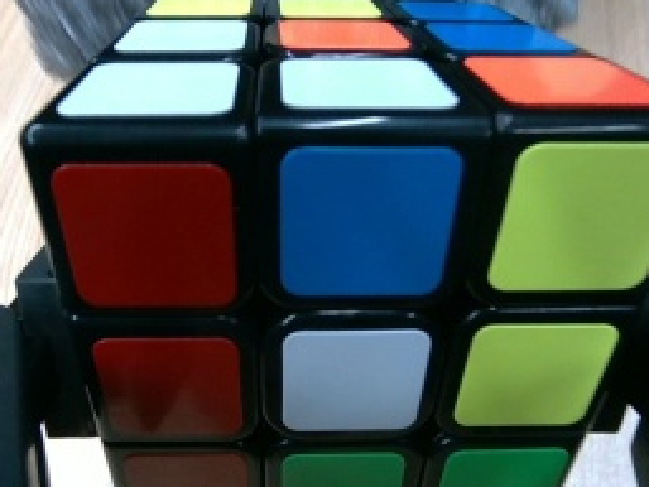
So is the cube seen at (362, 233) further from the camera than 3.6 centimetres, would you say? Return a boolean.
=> True
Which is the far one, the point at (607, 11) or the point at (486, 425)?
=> The point at (607, 11)
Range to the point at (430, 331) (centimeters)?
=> 6.6 centimetres
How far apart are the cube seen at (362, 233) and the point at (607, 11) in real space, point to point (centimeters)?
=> 20.5 centimetres
